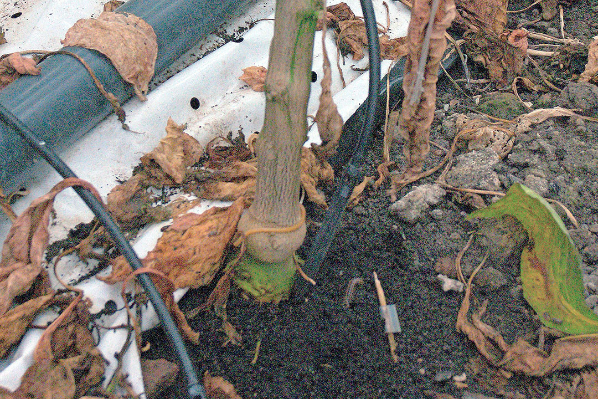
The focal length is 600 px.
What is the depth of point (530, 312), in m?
0.426
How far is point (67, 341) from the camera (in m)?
0.378
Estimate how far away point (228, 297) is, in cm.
43.5
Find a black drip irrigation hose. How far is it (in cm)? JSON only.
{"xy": [358, 151], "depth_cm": 40.3}
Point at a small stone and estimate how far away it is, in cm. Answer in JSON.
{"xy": [417, 202], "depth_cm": 49.0}
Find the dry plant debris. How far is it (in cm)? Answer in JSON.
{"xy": [189, 247], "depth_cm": 42.2}
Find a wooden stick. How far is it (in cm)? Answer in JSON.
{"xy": [383, 303], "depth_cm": 42.7}
